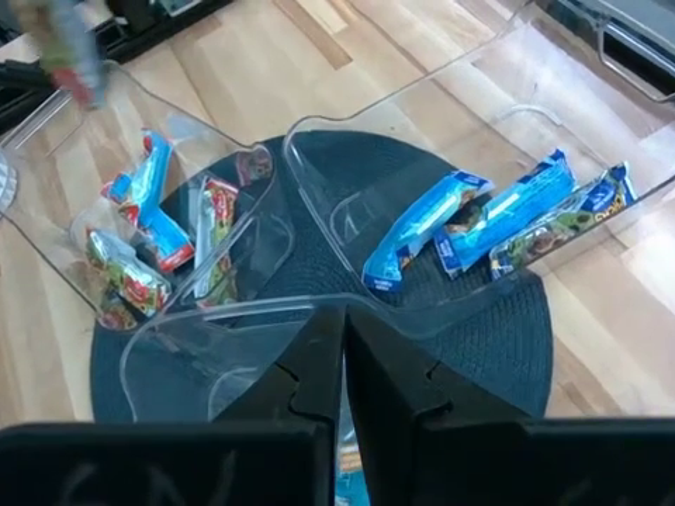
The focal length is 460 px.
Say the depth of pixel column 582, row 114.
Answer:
That's 42 cm.
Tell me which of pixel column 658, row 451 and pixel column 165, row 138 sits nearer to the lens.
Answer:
Pixel column 658, row 451 sits closer.
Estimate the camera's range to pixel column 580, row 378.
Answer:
About 33 cm.
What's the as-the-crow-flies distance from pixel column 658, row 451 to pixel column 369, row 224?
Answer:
Around 37 cm, point to point.
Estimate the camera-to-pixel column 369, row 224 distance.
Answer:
Pixel column 369, row 224 sits about 40 cm away.
